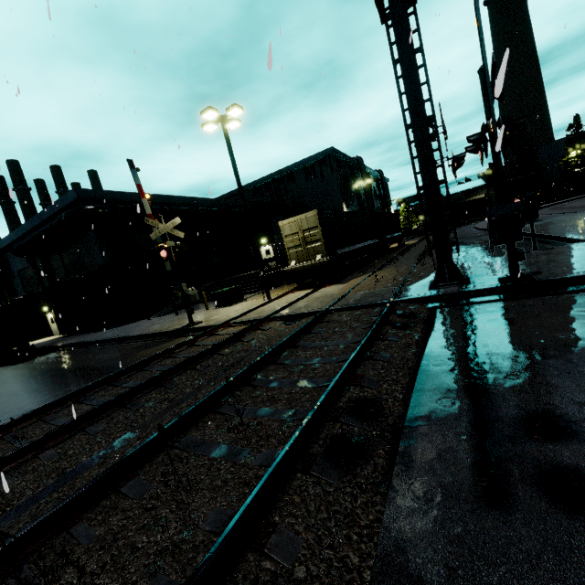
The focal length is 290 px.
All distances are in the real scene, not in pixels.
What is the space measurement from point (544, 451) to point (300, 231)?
1492cm

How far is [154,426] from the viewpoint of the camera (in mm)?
4953

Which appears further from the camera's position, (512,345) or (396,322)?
(396,322)

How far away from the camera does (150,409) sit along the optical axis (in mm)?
5660

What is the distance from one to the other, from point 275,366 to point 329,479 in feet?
11.3

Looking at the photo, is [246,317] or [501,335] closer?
[501,335]

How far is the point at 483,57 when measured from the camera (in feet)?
20.9

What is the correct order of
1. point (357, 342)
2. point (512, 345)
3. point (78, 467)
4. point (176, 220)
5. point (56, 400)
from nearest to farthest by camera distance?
point (78, 467), point (512, 345), point (357, 342), point (56, 400), point (176, 220)

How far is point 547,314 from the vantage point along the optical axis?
5.54 m

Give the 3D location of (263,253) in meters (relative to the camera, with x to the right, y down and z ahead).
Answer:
(-3.21, -4.32, 32.56)

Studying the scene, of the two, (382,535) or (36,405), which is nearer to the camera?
(382,535)

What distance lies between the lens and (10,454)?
14.7 ft

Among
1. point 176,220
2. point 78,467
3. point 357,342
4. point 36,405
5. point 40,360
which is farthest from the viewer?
point 40,360

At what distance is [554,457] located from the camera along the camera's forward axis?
253cm

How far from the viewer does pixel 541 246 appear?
46.3 feet

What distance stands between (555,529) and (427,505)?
2.64 feet

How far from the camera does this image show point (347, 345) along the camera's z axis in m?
6.25

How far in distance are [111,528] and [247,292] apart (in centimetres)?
2057

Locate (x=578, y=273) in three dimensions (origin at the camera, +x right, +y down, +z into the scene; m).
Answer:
(6.48, -0.43, 6.64)

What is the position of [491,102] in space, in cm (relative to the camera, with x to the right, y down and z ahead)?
(441, -421, 649)

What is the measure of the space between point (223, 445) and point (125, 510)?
1156 mm

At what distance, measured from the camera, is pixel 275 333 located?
933 centimetres

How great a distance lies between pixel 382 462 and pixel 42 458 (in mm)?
5148
